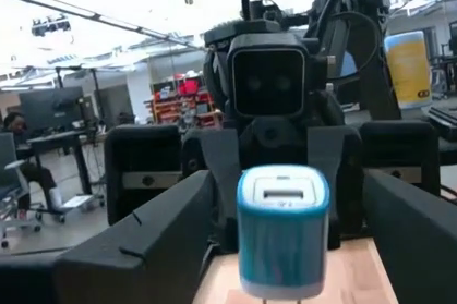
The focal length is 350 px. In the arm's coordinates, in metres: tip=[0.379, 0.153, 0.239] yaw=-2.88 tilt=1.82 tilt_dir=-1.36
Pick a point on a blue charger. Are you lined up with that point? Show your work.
Blue charger: pixel (283, 201)
Going straight down, the gripper lands at: (291, 182)
Offset right in the image: about -0.003 m
Offset up in the image: about -0.005 m
Image right, in the arm's axes = (cos(yaw), sin(yaw)) = (cos(-2.88), sin(-2.88)) = (-0.966, -0.259)
Image up, in the arm's axes = (-sin(yaw), cos(yaw)) = (0.259, -0.966)
Move = offset right * image right + offset up * image up = -0.003 * (-0.966, -0.259) + (-0.005) * (0.259, -0.966) = (0.002, 0.006) m
Goal = tip + move = (0.379, 0.153) + (0.002, 0.006) = (0.381, 0.159) m
Distance to move = sqrt(0.002^2 + 0.006^2) = 0.006 m
Lined up (within 0.02 m)? 0.006 < 0.02, so yes
